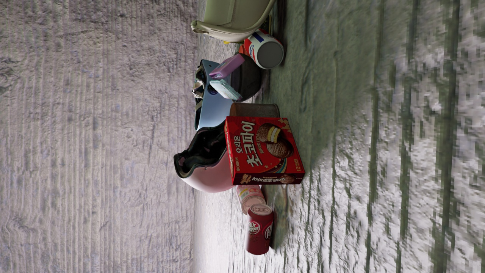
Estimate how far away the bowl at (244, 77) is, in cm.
99.4
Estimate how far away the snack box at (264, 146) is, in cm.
69.9
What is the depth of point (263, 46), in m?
0.78
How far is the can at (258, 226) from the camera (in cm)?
83.9
